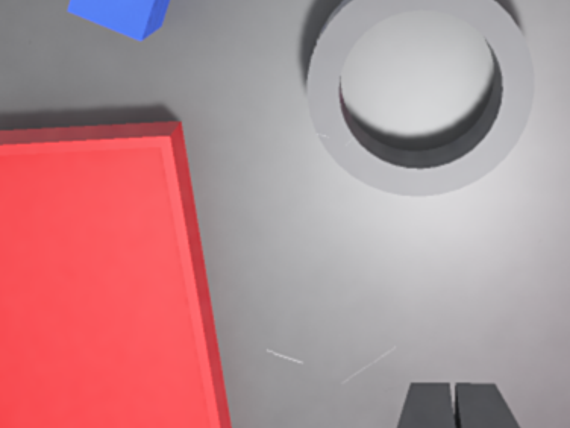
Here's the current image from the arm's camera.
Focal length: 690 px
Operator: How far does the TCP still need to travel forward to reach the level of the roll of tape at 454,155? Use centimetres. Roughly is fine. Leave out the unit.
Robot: 22
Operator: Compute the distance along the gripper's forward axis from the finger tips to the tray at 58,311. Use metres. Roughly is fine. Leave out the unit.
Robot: 0.22
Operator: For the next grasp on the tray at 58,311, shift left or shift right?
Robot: left
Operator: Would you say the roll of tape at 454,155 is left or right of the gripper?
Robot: right
